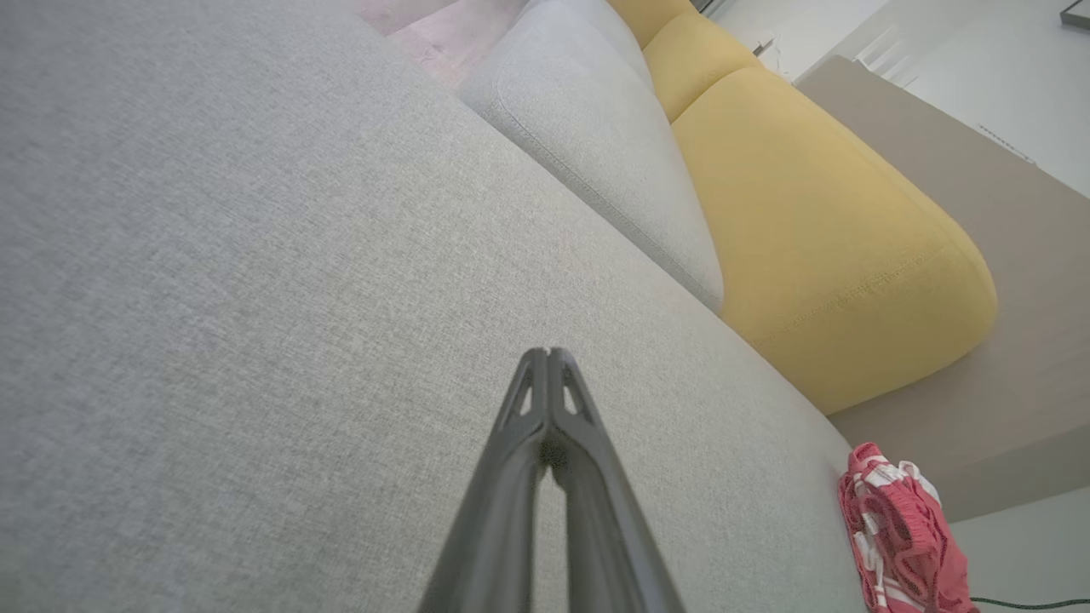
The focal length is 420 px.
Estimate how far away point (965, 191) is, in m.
0.870
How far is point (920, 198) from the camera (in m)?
0.665
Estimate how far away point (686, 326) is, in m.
0.411
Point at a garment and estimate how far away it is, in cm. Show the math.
Pixel: (909, 558)
Opposite edges: (852, 545), (946, 521)
Span in pixels = √((946 - 852)² + (545 - 521)²) = 97 px
True span ≈ 8.5 cm
Depth = focal length × true span / span in pixels = 420 × 8.5 / 97 = 36.8 cm
